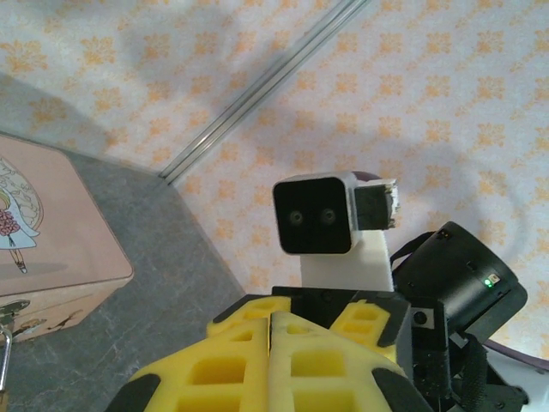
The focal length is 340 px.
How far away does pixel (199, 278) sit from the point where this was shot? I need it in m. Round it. 0.62
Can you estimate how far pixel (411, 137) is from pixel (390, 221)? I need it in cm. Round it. 61
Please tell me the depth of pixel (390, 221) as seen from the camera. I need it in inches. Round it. 7
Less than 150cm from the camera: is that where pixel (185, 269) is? yes
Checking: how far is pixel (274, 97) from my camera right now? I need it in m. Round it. 0.81
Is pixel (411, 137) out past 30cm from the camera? yes
